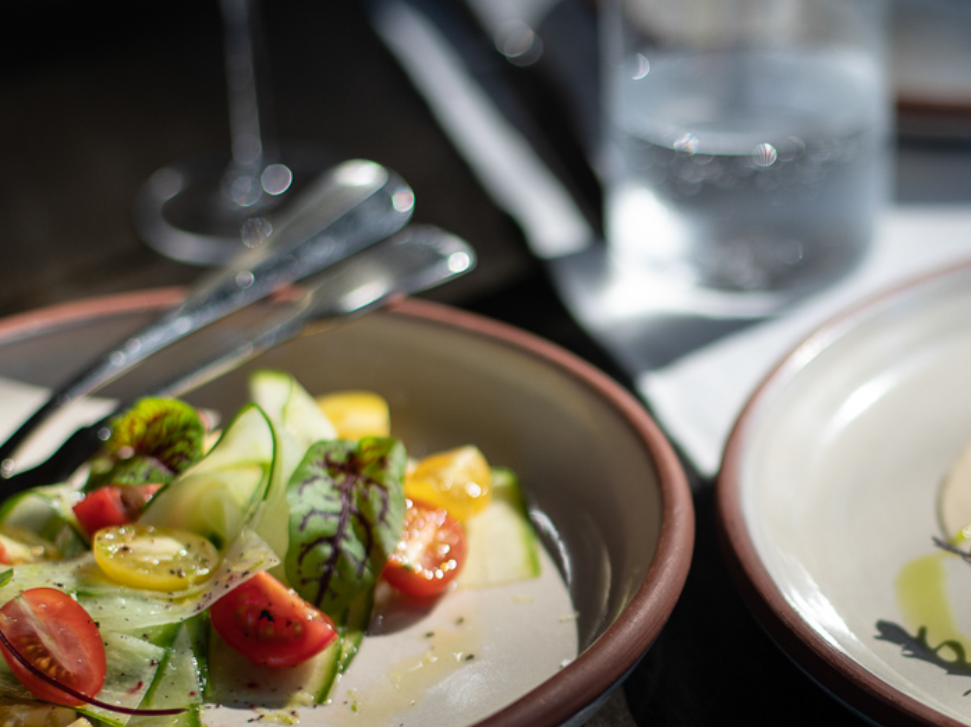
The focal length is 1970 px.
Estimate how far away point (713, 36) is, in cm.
60.0
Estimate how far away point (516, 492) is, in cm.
49.5
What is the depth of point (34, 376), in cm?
52.4
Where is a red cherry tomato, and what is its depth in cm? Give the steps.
Position in the image: (269, 621)
Endpoints: (211, 606), (333, 641)
Apparent span = √((333 - 211)² + (641 - 606)²) = 127 px
Actual span ≈ 2.8 cm
Distance from the camera = focal length · actual span / apparent span = 1970 · 2.8 / 127 = 43.4 cm
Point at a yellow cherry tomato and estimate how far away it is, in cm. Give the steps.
Position in the image: (153, 556)
Endpoints: (95, 549), (218, 561)
Apparent span = √((218 - 95)² + (561 - 549)²) = 124 px
Actual span ≈ 2.8 cm
Distance from the camera = focal length · actual span / apparent span = 1970 · 2.8 / 124 = 44.5 cm
